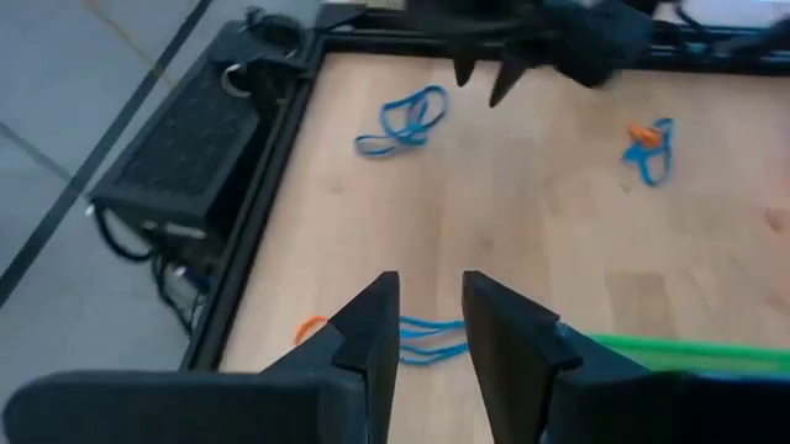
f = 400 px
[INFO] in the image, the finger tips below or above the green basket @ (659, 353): above
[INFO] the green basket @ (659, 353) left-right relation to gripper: right
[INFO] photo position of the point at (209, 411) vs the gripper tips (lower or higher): lower
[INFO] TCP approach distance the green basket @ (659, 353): 4.4 inches
